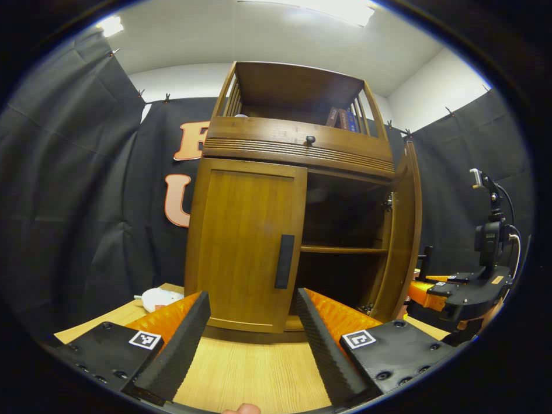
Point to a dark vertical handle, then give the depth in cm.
(284, 261), 42.5 centimetres
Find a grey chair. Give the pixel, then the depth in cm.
I can't see the grey chair here.
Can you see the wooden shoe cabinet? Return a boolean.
true
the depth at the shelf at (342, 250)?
45.7 centimetres
